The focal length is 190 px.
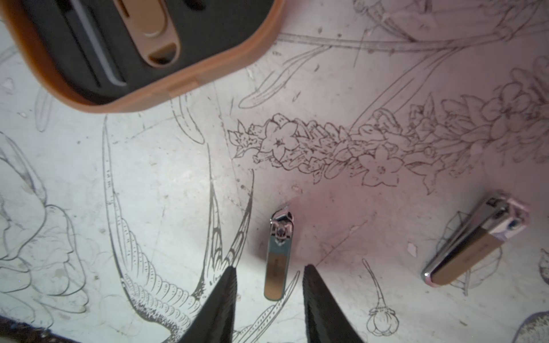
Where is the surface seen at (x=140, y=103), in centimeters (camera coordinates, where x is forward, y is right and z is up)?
(8.2, -5.5, 2.5)

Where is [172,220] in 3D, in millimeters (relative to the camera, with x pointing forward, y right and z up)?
(109, -55, -28)

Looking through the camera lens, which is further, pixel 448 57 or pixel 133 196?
pixel 133 196

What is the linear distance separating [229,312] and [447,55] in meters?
0.14

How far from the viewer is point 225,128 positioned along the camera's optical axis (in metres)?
0.10

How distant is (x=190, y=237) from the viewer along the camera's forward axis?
11.1 centimetres

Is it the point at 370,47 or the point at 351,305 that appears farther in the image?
the point at 351,305

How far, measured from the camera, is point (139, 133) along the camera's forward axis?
0.10m

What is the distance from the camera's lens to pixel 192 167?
101 mm

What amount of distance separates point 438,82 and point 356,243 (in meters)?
0.08

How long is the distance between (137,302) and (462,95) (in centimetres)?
20.8

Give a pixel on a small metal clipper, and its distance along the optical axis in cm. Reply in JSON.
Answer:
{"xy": [277, 255], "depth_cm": 10.4}

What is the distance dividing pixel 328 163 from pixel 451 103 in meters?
0.06

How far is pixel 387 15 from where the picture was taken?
8.0 cm

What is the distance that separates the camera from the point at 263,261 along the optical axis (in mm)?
111

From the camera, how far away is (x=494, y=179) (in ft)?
0.30

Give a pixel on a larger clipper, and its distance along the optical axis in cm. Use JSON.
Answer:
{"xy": [472, 243], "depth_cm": 9.3}

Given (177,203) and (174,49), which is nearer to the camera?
(174,49)

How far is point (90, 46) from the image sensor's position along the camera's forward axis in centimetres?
7.6
